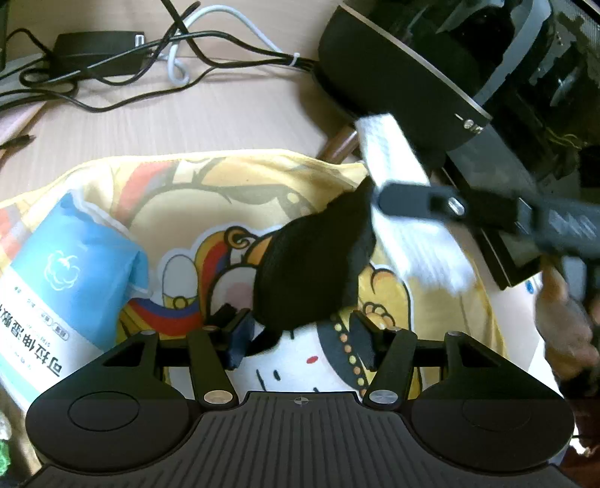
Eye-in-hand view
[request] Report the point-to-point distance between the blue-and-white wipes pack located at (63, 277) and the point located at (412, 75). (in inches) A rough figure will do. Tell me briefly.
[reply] About 10 in, straight-line.
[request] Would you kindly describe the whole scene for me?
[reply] A black two-jawed gripper reaches over a yellow cartoon-print cloth on a pale surface, with a dark piece of fabric lying on top of it. A blue and white packet sits on the left, and tangled cables lie at the back. On the right, another black gripper-like tool holds a white piece of cloth or tissue near some dark, shiny equipment.
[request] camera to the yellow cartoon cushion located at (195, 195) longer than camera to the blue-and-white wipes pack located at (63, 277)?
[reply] yes
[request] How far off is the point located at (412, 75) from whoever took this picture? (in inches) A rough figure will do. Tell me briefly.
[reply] About 7 in.
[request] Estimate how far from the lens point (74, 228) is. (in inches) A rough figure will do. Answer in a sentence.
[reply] Its depth is about 4 in.
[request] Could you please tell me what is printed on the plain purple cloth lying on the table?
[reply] The cloth is actually mostly yellow rather than plain purple, and it has colorful cartoon characters printed on it.
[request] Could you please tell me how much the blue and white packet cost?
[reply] Sorry, the photo can't tell me that.
